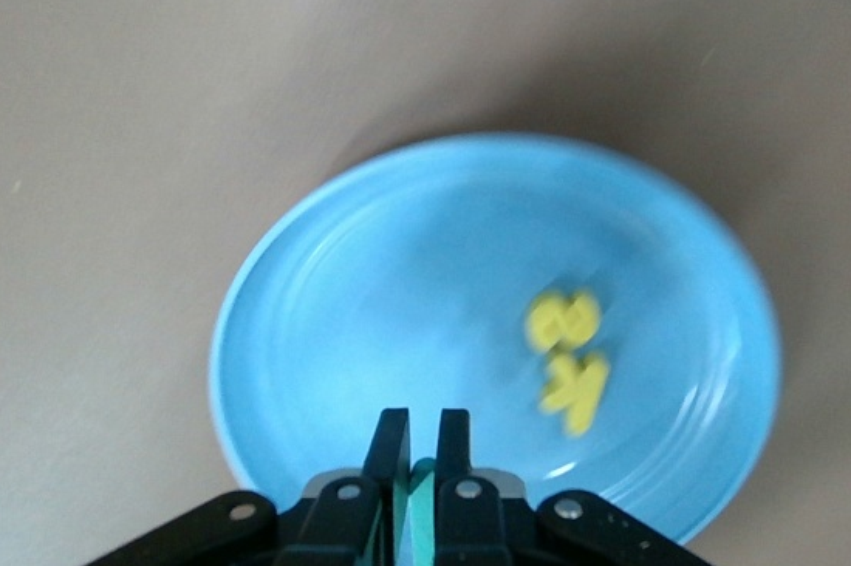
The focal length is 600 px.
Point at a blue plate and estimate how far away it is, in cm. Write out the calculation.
Location: (389, 291)
Edge pixels: (223, 306), (776, 353)
Span in the image = sqrt((776 - 223)**2 + (353 - 306)**2) = 555 px
Physical span ~ 18.6 cm
Depth = focal length * physical span / span in the image = 600 * 18.6 / 555 = 20.1 cm
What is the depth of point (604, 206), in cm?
19.6
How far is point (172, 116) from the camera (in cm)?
20.0
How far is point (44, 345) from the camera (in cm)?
23.1
